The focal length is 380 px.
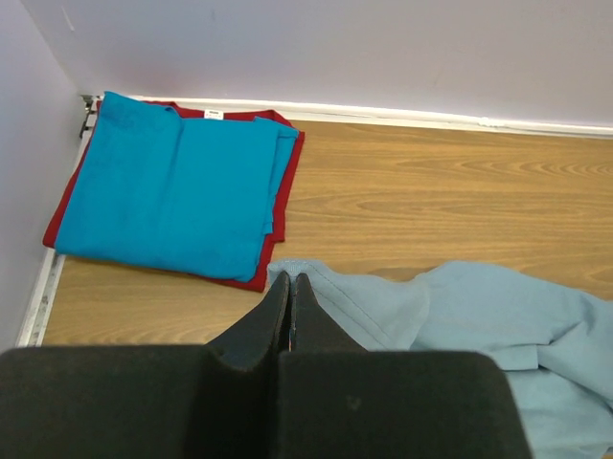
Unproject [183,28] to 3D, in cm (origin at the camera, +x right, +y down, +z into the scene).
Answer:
(-15.3, -25.2, 45.3)

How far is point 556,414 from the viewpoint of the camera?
38.3 centimetres

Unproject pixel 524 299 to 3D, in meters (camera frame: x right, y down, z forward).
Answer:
(0.253, 0.077, 0.437)

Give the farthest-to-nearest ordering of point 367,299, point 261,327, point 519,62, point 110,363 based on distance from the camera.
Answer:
point 519,62, point 367,299, point 261,327, point 110,363

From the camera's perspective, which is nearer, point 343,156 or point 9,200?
point 9,200

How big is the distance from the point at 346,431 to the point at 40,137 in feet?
1.799

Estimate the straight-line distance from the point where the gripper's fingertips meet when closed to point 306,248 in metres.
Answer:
0.316

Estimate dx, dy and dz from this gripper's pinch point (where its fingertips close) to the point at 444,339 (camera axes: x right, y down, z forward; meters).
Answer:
(0.149, 0.093, 0.244)

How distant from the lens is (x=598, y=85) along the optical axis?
0.533 metres

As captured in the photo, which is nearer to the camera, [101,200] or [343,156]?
[101,200]

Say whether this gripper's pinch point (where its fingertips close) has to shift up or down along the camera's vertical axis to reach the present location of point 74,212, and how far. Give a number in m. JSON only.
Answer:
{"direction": "up", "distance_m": 0.043}

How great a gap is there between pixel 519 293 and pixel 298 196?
294mm

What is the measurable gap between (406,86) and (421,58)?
4.8cm

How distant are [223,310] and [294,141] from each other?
24.1cm

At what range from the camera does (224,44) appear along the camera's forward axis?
47.4cm

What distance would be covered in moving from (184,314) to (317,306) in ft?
1.142

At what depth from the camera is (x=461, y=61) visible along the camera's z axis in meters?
0.496

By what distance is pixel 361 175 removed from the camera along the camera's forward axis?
51.8 cm

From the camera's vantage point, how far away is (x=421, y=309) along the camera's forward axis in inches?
15.12

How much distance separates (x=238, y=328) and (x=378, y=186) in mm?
446

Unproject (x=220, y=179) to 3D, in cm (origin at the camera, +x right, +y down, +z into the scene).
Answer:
(-10.8, -6.7, 46.0)

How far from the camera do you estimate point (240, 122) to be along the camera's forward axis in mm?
495

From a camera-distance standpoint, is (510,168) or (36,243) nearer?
(36,243)

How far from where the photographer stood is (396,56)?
1.607 ft

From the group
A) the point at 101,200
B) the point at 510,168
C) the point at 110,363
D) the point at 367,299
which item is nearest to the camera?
the point at 110,363

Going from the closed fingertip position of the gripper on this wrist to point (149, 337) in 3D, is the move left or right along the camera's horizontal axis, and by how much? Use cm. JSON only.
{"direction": "left", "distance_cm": 16.6}

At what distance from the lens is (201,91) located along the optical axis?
1.786 ft
